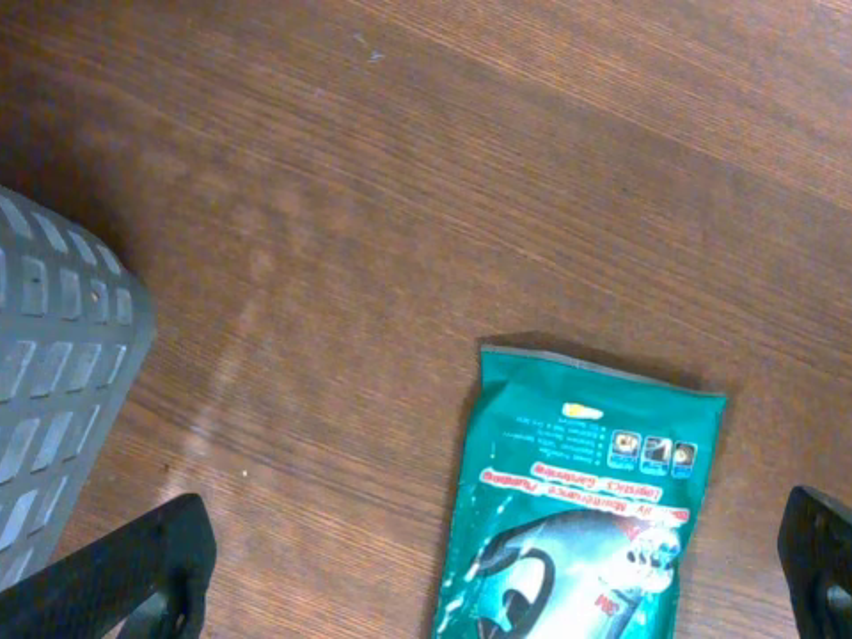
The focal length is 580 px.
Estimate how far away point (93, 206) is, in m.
0.33
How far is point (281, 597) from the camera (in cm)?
32.0
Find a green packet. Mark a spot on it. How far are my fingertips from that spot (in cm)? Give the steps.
Where the fingertips would meet: at (495, 524), depth ~ 9.5 cm
Green packet: at (591, 437), depth ~ 31.3 cm
Forward = object depth - fingertip depth = 31.3 - 9.5 = 21.8 cm
Right of the fingertips ~ 5.0 cm
Down from the fingertips ~ 3.0 cm
Distance = sqrt(forward**2 + right**2 + down**2) = sqrt(21.8**2 + 5.0**2 + 3.0**2) = 22.6 cm
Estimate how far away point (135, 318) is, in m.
0.30
